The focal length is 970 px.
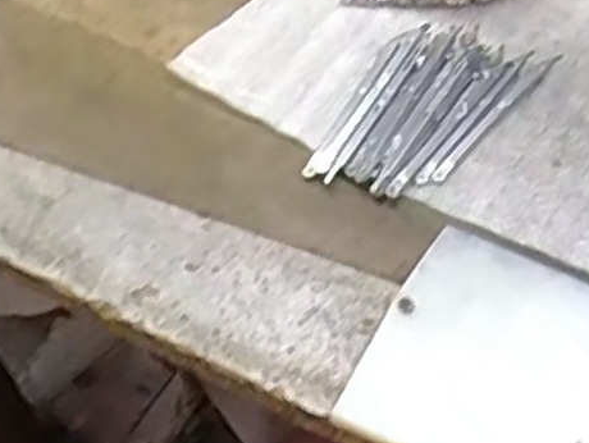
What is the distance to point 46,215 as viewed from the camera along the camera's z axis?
406 millimetres

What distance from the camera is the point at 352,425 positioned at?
347 millimetres

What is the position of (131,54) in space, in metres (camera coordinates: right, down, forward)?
(-0.076, -0.078, 0.454)

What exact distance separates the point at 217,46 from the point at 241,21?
0.070 feet

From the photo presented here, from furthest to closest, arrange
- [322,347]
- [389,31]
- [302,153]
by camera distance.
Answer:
1. [389,31]
2. [302,153]
3. [322,347]

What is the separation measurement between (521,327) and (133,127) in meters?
0.188

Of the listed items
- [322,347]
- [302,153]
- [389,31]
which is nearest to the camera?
[322,347]

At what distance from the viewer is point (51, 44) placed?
0.457 meters

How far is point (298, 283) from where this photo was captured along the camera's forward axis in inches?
15.19

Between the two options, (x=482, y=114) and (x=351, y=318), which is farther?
(x=482, y=114)

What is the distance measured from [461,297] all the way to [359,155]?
81mm

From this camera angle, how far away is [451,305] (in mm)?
365

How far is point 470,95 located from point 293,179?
0.292 ft

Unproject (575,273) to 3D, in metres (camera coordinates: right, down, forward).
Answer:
(0.113, 0.021, 0.382)

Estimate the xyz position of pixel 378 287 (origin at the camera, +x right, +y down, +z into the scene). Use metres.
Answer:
(0.033, 0.026, 0.383)

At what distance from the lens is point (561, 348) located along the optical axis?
355mm

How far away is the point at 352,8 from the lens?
470mm

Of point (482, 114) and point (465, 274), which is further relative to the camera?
point (482, 114)

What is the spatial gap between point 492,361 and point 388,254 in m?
0.064

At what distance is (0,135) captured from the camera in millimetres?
427

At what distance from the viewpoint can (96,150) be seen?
1.383 ft

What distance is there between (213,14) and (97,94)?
0.070 m

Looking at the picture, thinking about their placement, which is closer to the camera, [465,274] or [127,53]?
[465,274]
